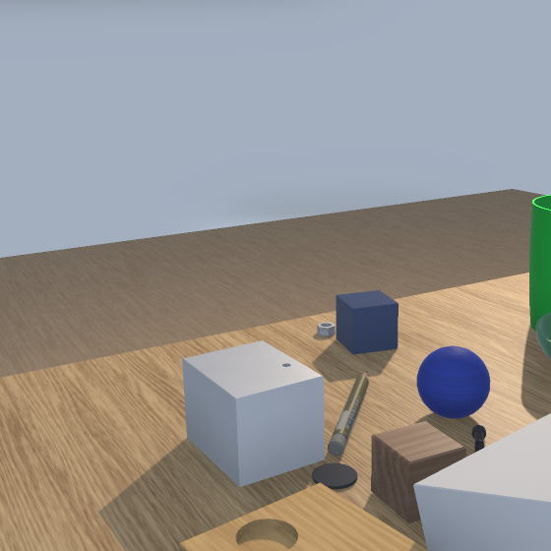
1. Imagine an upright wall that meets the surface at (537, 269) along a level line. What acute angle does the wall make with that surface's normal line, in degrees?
88
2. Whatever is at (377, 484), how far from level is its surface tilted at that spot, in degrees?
90
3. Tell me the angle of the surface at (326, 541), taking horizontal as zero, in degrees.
0
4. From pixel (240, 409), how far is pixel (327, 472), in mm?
60
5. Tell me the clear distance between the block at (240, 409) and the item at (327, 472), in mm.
7
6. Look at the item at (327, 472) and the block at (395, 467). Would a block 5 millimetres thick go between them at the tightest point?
Yes.
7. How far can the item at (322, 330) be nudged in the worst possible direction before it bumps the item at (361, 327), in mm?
8
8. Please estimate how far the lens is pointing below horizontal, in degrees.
16
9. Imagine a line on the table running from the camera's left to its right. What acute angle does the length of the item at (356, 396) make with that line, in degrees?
75
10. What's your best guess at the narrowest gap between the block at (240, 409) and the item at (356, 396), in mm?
4
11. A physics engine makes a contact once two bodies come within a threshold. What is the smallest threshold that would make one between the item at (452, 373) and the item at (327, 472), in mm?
72
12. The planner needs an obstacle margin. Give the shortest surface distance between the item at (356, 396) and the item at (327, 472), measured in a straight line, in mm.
10
